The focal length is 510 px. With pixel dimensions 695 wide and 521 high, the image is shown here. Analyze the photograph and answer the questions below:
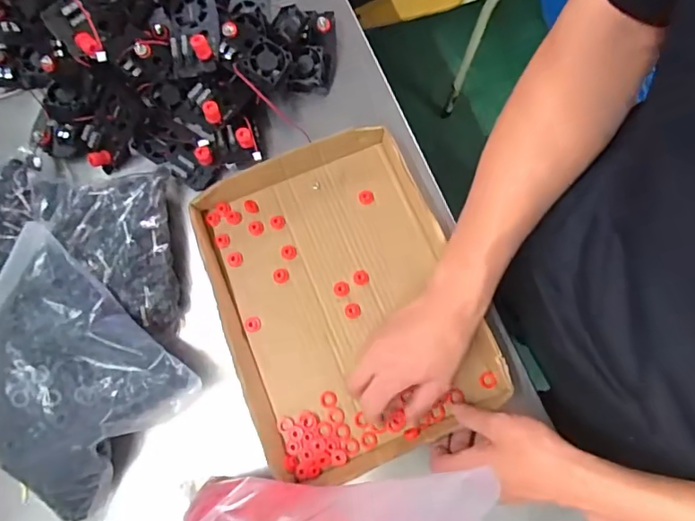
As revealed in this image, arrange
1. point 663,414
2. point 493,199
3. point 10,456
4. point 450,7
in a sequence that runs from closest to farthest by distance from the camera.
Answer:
point 663,414 → point 493,199 → point 10,456 → point 450,7

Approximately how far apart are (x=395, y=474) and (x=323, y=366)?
125 millimetres

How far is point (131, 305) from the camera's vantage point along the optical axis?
0.492 metres

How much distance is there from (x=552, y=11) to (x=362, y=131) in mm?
1201

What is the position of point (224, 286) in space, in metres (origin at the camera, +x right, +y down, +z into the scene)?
(-0.130, 0.028, 0.533)

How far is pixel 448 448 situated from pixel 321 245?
0.243 m

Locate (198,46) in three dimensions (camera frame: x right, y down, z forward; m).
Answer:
(-0.155, -0.222, 0.526)

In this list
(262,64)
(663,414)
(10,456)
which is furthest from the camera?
(262,64)

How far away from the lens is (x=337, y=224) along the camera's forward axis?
565 millimetres

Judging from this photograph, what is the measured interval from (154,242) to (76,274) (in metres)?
0.076

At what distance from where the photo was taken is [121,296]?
488 millimetres

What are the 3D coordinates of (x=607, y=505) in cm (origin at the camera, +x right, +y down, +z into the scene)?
(18.5, 17.5, 36.0)

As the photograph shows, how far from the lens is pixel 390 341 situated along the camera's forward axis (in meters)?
0.439

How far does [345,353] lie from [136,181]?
0.286 metres

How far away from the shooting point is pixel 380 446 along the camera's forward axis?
1.623ft

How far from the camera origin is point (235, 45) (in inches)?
21.65

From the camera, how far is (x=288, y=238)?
0.552m

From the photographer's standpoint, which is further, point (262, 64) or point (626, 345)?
point (262, 64)

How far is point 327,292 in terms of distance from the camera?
1.779 ft

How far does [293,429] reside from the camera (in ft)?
1.628

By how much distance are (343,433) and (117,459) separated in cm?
21.5

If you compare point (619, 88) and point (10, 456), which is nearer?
point (619, 88)

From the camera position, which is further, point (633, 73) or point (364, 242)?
point (364, 242)
